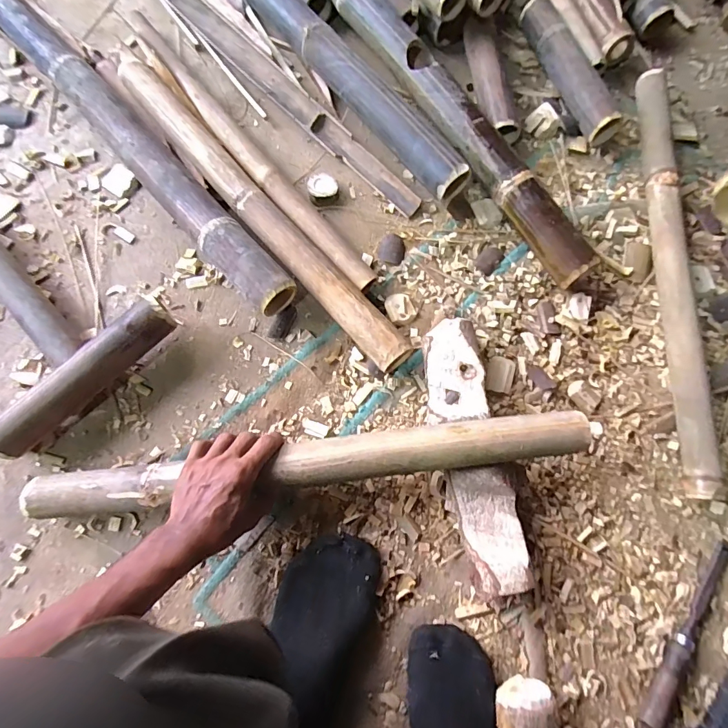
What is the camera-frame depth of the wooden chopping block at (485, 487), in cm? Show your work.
Edge pixels: (437, 324), (507, 596)
Physical size across the view ≈ 36.0 cm
Size in the image = √((507 - 437)² + (596 - 324)²) = 281 px
Focal length ≈ 430 px
Depth = focal length · physical size / size in the image = 430 · 36.0 / 281 = 55.1 cm
